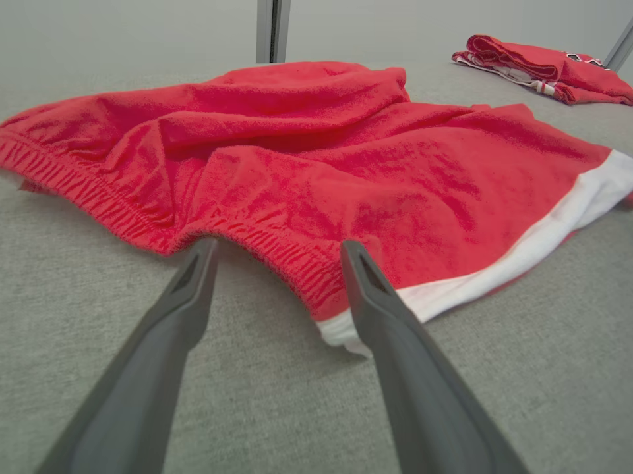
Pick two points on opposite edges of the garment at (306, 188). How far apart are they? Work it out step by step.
Physical size ≈ 27.5 cm
Edges: (33, 108), (542, 258)
Apparent size = √((542 - 33)² + (258 - 108)²) = 531 px
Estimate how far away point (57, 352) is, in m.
0.122
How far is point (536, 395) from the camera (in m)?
0.133
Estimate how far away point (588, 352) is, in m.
0.150
